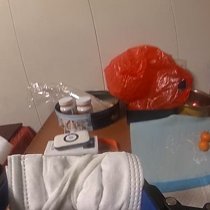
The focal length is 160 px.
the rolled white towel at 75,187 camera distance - 8.6 cm
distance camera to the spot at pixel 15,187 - 7.3 cm
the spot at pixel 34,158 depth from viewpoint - 9.0 cm
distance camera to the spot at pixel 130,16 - 63.9 cm
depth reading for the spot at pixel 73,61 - 72.5 cm
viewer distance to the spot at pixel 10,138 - 69.1 cm
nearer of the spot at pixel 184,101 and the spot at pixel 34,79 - the spot at pixel 184,101
